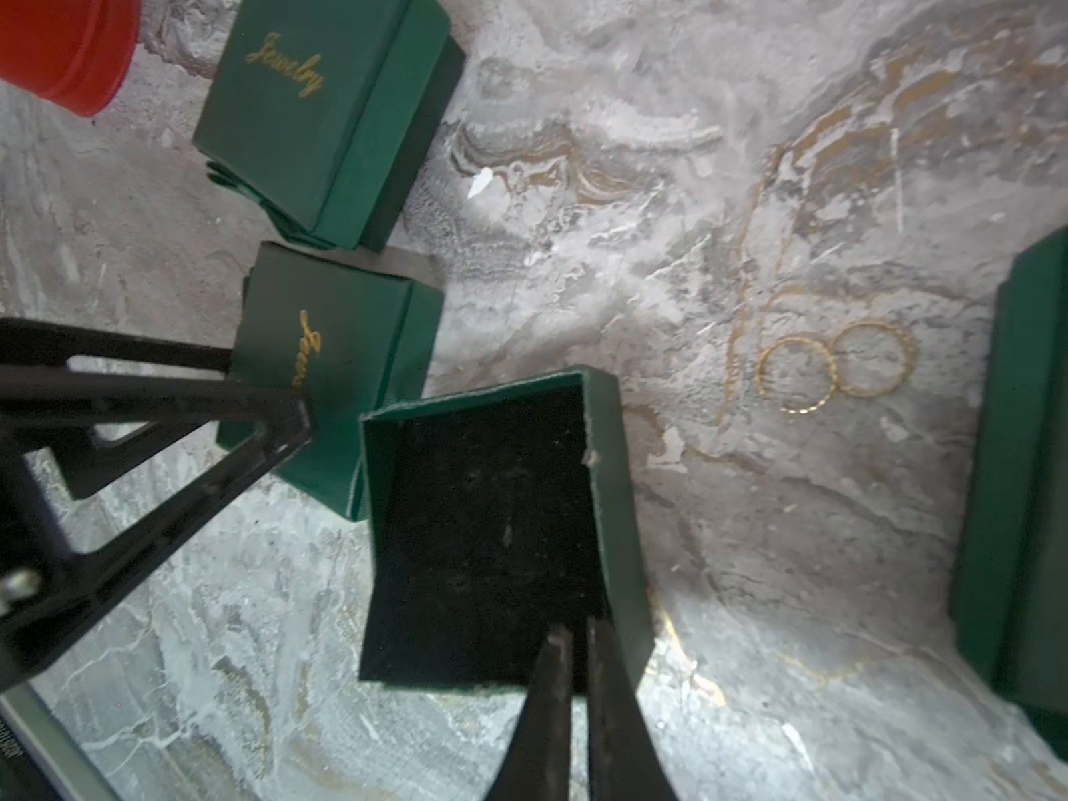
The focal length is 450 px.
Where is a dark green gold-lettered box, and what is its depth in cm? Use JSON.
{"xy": [336, 79], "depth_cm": 15.2}
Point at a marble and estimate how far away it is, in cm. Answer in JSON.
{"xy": [758, 173], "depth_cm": 13.7}
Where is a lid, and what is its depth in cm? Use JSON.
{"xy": [304, 54], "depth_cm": 15.8}
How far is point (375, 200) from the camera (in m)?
0.168
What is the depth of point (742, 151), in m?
0.139
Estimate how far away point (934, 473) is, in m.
0.118
